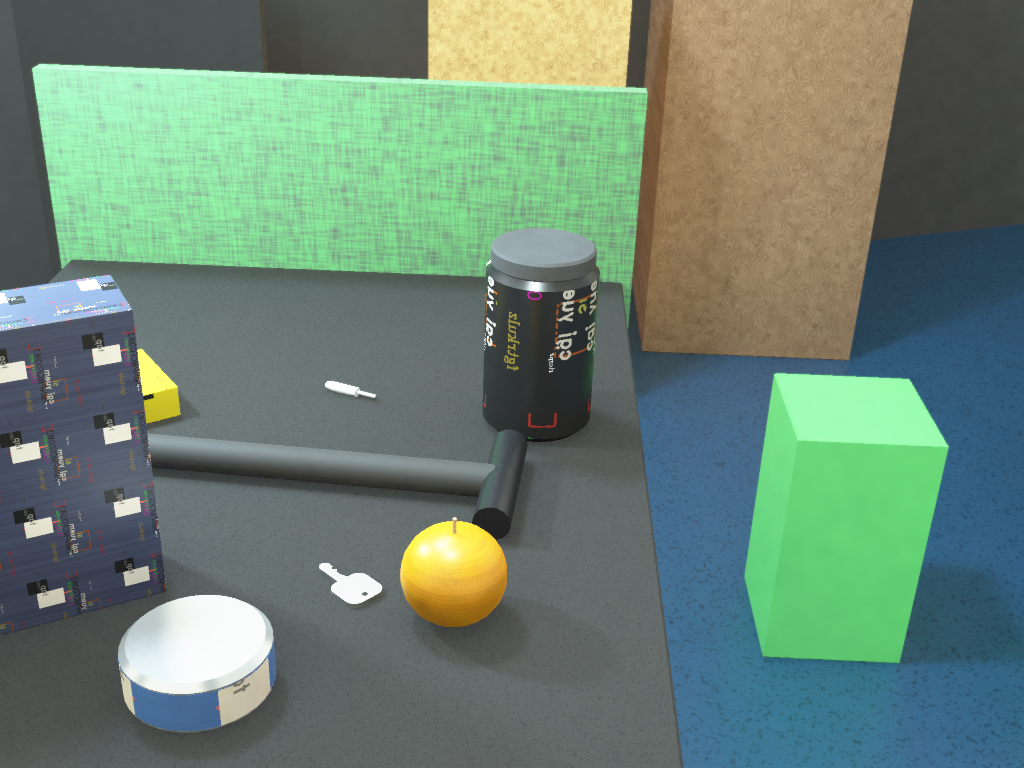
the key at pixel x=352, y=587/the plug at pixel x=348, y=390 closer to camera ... key
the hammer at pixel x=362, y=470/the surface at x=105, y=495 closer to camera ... surface at x=105, y=495
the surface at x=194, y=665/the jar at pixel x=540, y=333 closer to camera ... surface at x=194, y=665
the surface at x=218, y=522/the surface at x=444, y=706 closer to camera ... surface at x=444, y=706
